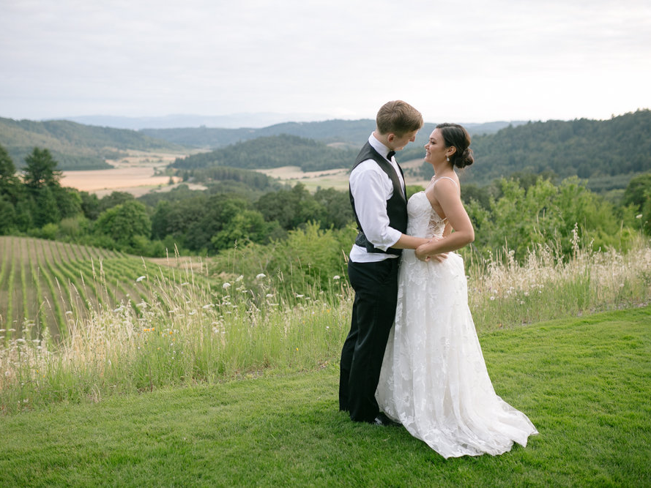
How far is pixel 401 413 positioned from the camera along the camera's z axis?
344cm

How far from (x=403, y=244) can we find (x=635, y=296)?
5666mm

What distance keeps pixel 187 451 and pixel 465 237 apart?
2.46 meters

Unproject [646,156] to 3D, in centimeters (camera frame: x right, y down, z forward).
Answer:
(3564, -977, 5292)

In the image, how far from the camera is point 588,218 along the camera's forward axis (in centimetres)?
1948

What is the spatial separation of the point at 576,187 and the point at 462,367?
1503 cm

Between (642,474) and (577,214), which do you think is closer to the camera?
(642,474)

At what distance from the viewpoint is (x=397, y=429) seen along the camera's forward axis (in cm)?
353

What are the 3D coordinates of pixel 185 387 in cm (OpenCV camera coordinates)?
(-142, 145, 468)

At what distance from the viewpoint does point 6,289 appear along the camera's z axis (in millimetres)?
34737

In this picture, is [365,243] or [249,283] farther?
[249,283]

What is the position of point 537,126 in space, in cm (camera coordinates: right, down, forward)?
(3290, -1829, 7331)

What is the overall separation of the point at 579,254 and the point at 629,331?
250 cm

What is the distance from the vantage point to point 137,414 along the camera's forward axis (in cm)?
404

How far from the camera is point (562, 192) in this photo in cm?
1597

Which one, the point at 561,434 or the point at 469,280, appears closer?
the point at 561,434

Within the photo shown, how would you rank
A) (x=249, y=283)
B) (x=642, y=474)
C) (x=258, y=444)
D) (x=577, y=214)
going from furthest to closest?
(x=577, y=214) > (x=249, y=283) > (x=258, y=444) > (x=642, y=474)

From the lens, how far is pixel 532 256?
7.56m

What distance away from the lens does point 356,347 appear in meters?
3.50

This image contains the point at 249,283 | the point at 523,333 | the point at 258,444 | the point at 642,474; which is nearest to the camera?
the point at 642,474

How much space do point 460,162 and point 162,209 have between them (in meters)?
66.0

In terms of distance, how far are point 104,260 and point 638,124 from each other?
63.2 meters

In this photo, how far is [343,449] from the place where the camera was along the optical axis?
3.30m
